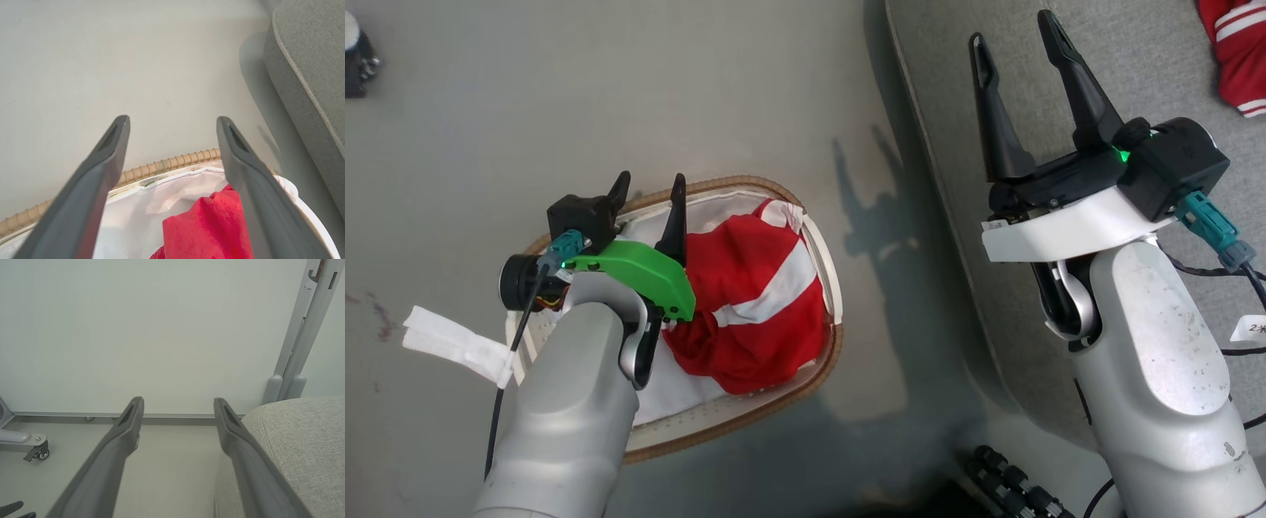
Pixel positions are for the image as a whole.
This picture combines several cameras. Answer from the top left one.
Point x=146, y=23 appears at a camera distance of 41.0 centimeters.
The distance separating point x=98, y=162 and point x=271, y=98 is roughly 44.3 centimeters.
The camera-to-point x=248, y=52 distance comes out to 47.1 centimeters.
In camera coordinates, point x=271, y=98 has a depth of 44.8 centimeters.
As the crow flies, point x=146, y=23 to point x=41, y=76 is 21.6 centimeters.
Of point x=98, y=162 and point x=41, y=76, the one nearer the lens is point x=98, y=162.
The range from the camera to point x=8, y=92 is 29.9 centimeters.
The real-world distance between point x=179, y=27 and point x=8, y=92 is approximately 32.6 centimeters.
